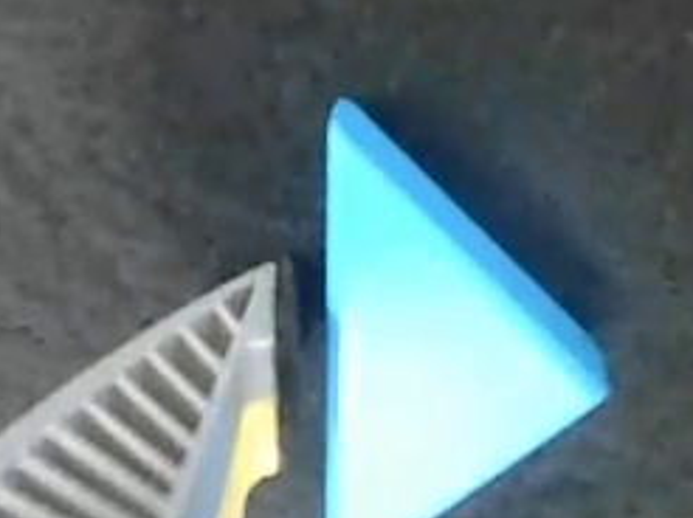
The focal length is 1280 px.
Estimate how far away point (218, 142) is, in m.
0.110
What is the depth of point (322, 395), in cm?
12.0
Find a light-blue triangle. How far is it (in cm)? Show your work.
Location: (426, 353)
Endpoints: (325, 342), (595, 342)
Apparent span = 595 - 325 = 270 px
Real span: about 2.4 cm
Depth = focal length * real span / apparent span = 1280 * 2.4 / 270 = 11.4 cm
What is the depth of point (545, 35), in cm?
10.5
